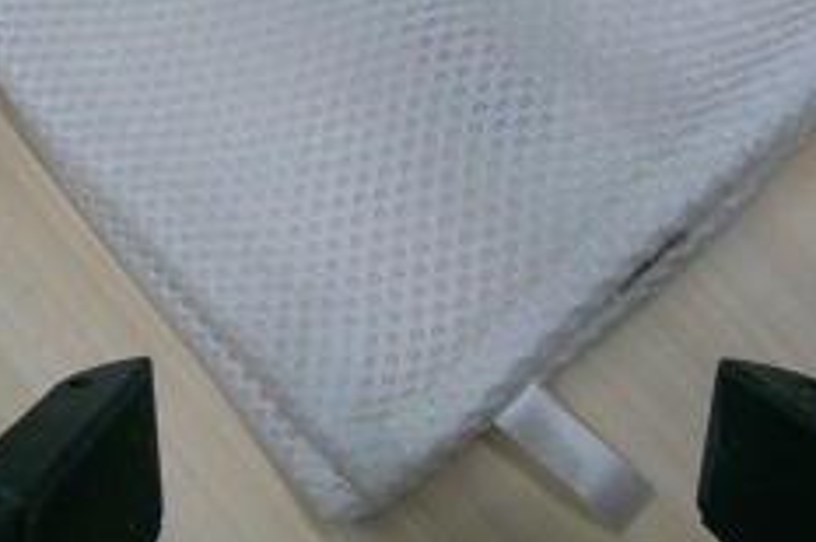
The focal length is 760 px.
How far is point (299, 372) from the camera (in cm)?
15.2
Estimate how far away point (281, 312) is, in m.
0.153
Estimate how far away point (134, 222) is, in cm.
16.1
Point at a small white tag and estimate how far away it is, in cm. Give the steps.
Position in the image: (576, 463)
Opposite edges: (515, 400), (639, 513)
Size in the image = sqrt((639 - 515)^2 + (513 - 400)^2) = 168 px
True size ≈ 3.1 cm
Depth = focal length * true size / size in the image = 760 * 3.1 / 168 = 14.0 cm
